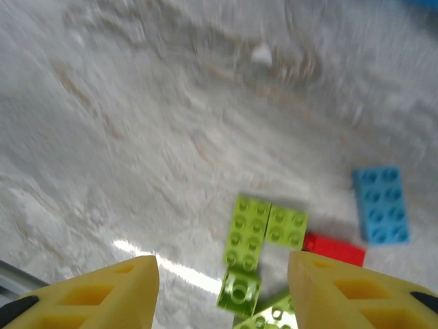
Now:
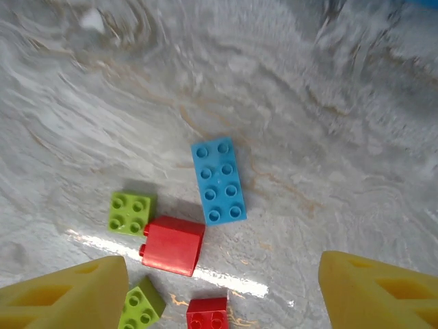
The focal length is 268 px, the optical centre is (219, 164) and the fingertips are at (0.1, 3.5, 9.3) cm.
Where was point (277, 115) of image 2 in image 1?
[433, 148]
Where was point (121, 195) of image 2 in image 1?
[282, 209]
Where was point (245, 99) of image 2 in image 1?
[402, 132]
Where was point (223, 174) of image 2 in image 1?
[389, 199]
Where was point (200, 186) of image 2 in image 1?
[363, 208]
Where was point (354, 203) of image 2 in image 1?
out of view
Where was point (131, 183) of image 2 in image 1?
[287, 199]
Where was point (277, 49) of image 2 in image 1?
[436, 88]
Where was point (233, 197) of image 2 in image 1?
[398, 221]
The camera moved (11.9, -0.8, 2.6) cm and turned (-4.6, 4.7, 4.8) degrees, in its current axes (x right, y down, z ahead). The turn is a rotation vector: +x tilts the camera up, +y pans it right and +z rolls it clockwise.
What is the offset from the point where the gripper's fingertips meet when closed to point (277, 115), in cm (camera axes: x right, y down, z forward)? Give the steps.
In image 1: (433, 148)
Lens distortion: small
Without the rotation = (433, 148) rotated by (4.6, -4.7, -4.8) degrees = (398, 112)
Shift in x = 398 - 277 = 121 px
Pixels from centre = 398 - 219 = 179 px
Depth = (focal length * move right - pixels from centre * move ahead) / shift = (268 * 11.9 - 179 * 2.6) / 121 = (3189.2 - 465.4) / 121 = 2723.8 / 121 = 22.5 cm
Right of the camera = (x - centre x) * depth / focal length = (277 - 219) * 22.5 / 268 = 4.9 cm
Down from the camera = (y - centre y) * depth / focal length = (115 - 164) * 22.5 / 268 = -4.1 cm
Offset = (right, down, depth) - fingertips = (4.9, -4.1, 22.5) - (0.1, 3.5, 9.3) = (4.8, -7.6, 13.2) cm
Is that point where the fingertips would close? no
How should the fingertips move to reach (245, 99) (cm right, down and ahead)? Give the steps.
In image 1: (402, 132)
Lens distortion: small
Without the rotation = (402, 132) rotated by (4.6, -4.7, -4.8) degrees = (370, 98)
Shift in x = 370 - 245 = 125 px
Pixels from centre = 370 - 219 = 151 px
Depth = (focal length * move right - pixels from centre * move ahead) / shift = (268 * 11.9 - 151 * 2.6) / 125 = (3189.2 - 392.6) / 125 = 2796.6 / 125 = 22.4 cm
Right of the camera = (x - centre x) * depth / focal length = (245 - 219) * 22.4 / 268 = 2.2 cm
Down from the camera = (y - centre y) * depth / focal length = (99 - 164) * 22.4 / 268 = -5.4 cm
Offset = (right, down, depth) - fingertips = (2.2, -5.4, 22.4) - (0.1, 3.5, 9.3) = (2.1, -8.9, 13.1) cm
Is that point where the fingertips would close? no
